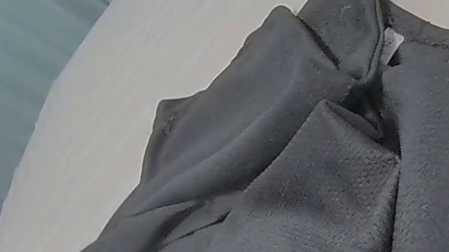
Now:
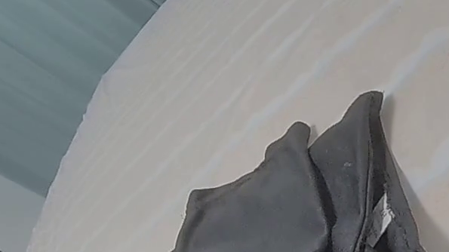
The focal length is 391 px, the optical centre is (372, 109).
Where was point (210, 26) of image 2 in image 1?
out of view
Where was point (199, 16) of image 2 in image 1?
out of view
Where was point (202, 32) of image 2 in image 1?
[159, 5]
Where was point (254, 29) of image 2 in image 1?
out of view
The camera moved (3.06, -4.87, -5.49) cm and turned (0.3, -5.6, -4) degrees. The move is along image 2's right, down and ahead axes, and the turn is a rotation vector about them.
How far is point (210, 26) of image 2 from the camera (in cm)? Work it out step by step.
Same point in image 1: out of view, so can't triangulate
Depth by eye ≈ 63.1 cm
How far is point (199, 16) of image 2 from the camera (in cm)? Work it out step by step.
Same point in image 1: out of view, so can't triangulate
Depth by eye ≈ 74.7 cm
